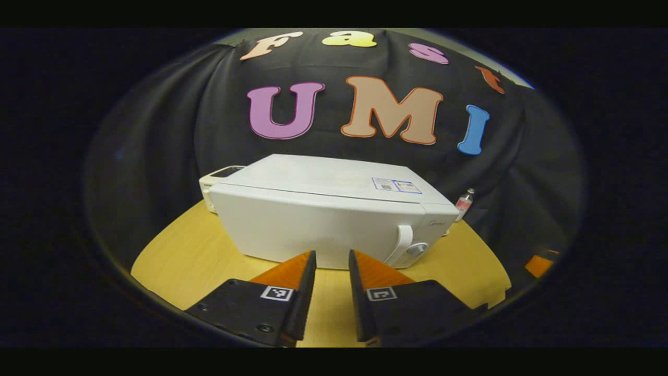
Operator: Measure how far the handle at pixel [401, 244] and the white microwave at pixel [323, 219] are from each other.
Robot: About 12.3 cm
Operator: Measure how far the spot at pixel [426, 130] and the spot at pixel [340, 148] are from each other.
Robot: About 33.7 cm
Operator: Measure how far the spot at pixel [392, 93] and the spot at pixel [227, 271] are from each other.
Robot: About 76.8 cm
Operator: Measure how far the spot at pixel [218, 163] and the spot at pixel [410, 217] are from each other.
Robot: About 78.7 cm
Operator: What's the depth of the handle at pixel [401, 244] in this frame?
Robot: About 22.1 cm
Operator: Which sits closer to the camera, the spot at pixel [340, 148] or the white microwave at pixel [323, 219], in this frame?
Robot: The white microwave at pixel [323, 219]
